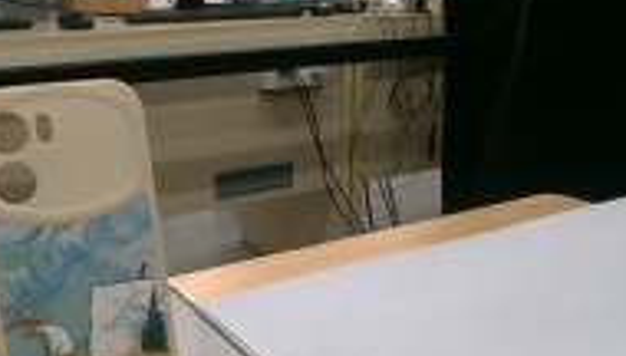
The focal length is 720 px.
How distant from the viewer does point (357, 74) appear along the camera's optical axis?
184.2cm

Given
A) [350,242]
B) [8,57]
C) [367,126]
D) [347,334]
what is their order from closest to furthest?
[347,334] < [350,242] < [8,57] < [367,126]

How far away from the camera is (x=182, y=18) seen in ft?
5.843

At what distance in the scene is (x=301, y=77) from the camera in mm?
1742

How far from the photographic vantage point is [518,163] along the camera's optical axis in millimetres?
1700

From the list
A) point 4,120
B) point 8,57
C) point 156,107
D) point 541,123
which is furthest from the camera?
point 541,123

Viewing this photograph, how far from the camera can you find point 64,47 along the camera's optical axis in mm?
1377

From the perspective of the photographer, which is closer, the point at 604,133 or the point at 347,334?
the point at 347,334

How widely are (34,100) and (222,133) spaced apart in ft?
4.517

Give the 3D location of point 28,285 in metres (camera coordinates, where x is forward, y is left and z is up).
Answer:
(0.290, 0.121, -0.045)

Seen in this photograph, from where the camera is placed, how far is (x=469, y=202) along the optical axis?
5.758ft

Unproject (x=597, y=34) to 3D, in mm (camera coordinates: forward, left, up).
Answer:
(1684, -622, 312)

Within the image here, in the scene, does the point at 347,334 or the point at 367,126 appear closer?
the point at 347,334

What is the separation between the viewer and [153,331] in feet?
1.047

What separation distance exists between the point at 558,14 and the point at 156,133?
90.5 centimetres

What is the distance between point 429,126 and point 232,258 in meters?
0.749

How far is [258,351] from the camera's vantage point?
1.380 feet

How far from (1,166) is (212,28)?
4.335 ft

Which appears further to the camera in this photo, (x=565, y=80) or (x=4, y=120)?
(x=565, y=80)

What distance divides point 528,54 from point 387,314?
1.269 metres

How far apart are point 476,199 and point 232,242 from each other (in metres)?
0.985

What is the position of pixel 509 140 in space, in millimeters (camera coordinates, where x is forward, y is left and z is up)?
(1664, -431, 81)

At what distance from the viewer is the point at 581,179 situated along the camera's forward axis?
174.8 centimetres
